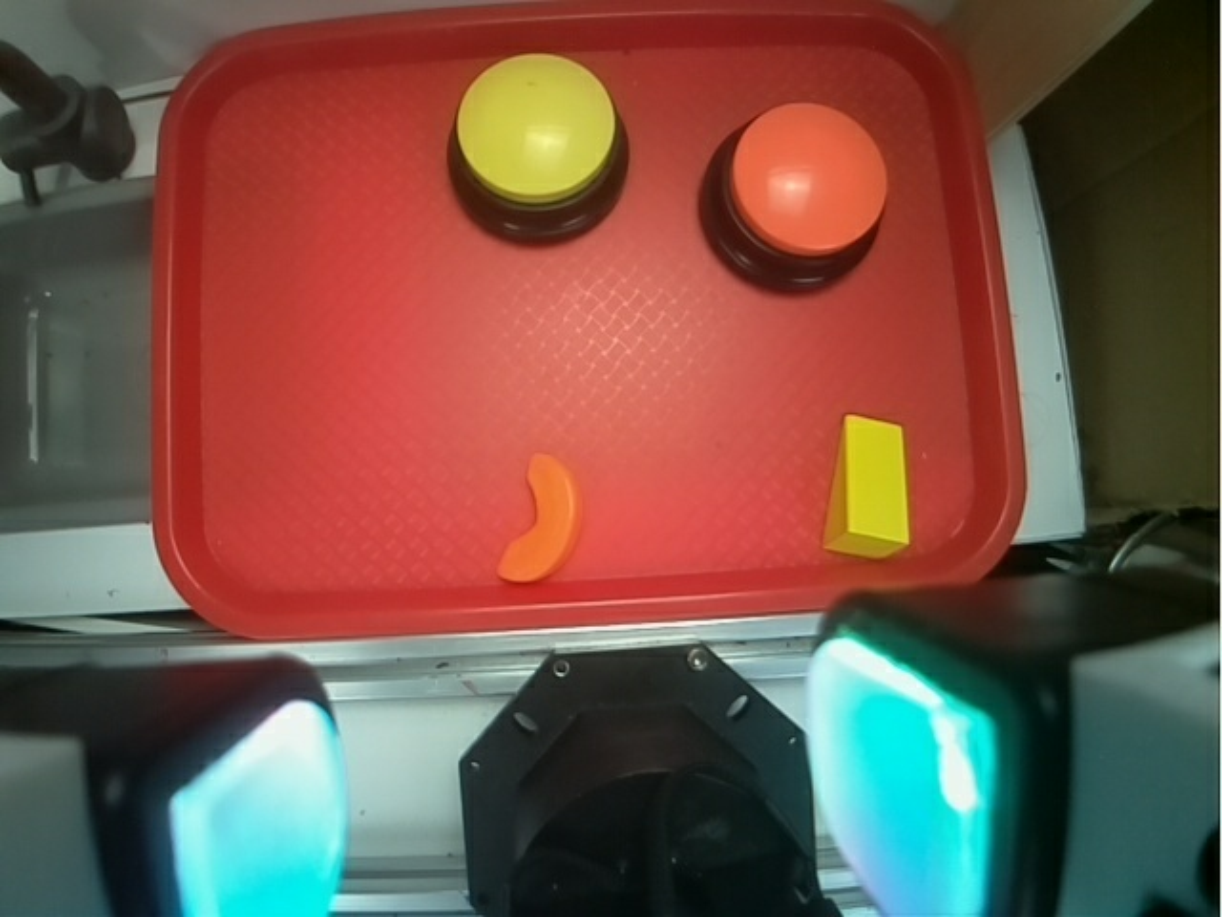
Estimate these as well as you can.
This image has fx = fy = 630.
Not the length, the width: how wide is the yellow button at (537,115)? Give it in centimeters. Approx. 6.9 cm.
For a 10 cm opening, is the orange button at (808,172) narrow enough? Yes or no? Yes.
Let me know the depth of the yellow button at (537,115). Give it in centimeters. Approx. 26.7 cm.
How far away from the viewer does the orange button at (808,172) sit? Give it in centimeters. Approx. 26.7 cm.
